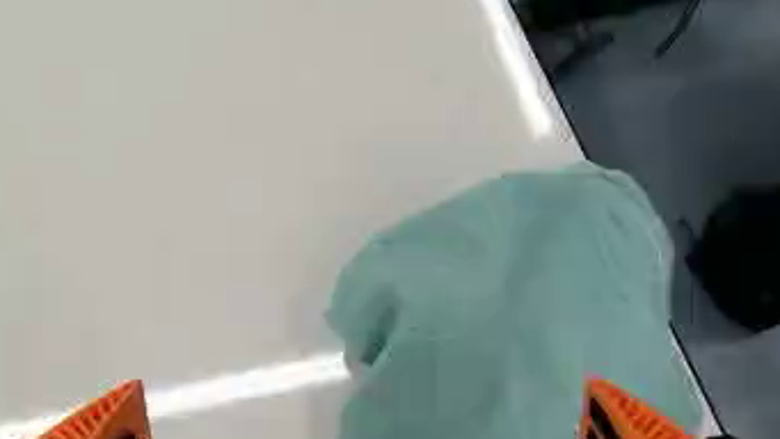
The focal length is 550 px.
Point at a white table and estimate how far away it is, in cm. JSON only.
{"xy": [65, 161], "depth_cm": 34.7}
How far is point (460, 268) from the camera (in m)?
0.21
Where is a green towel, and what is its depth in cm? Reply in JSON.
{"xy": [486, 392], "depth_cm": 21.1}
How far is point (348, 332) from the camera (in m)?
0.25
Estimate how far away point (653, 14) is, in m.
1.36
